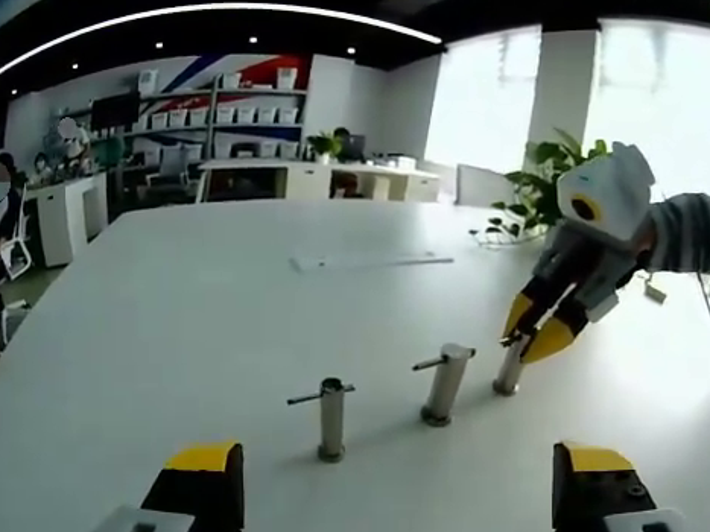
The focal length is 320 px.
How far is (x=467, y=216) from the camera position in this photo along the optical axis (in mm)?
1099

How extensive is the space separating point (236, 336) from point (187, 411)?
0.107 metres

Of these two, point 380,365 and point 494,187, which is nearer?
point 380,365

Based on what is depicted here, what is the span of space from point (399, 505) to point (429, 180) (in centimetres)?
342.0

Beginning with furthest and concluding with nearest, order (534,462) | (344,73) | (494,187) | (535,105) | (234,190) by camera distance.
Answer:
(344,73), (234,190), (535,105), (494,187), (534,462)

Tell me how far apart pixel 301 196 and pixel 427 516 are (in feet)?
9.265

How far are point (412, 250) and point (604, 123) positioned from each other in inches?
101.53

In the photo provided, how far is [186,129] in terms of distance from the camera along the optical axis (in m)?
4.129

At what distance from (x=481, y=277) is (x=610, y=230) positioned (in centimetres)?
34.4

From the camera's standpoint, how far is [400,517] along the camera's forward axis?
0.143m

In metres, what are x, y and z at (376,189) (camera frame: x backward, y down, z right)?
(-3.513, -0.857, 0.225)

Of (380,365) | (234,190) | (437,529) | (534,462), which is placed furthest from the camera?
(234,190)

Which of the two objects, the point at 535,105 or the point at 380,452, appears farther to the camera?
the point at 535,105

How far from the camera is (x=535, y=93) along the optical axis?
2.408 metres

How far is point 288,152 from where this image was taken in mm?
4801

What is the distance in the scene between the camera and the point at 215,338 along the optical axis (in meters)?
0.296

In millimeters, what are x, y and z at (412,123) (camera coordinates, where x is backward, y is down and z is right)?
(-4629, -2239, 840)

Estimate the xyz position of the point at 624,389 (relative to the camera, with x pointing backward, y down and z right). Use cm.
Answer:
(-24.9, 13.2, 30.3)

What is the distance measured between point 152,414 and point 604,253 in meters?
0.387

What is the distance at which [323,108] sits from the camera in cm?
494.4

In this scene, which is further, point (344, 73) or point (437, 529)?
point (344, 73)

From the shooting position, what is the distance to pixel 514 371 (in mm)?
246

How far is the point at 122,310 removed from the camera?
0.320 m
